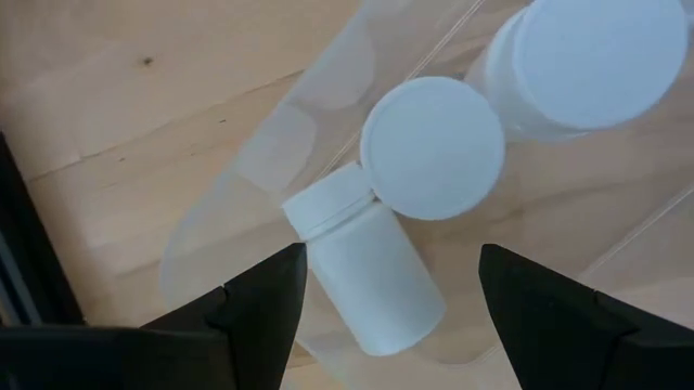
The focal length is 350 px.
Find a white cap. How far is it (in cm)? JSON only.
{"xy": [336, 196], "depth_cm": 12.6}
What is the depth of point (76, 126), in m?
0.18
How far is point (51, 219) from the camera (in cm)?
19.6
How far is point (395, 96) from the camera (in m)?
0.10
